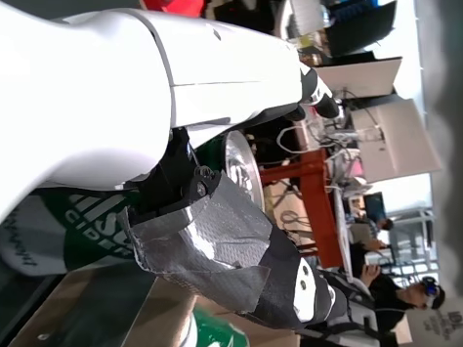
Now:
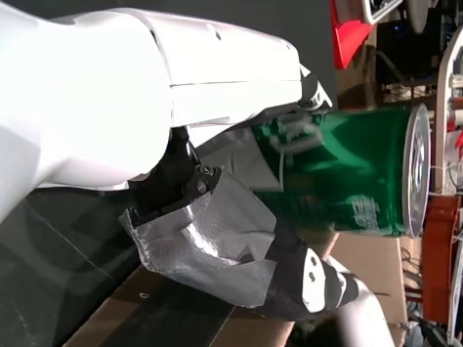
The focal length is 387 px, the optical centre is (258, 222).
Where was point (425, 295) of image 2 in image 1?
[319, 247]
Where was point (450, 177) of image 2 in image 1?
[311, 133]
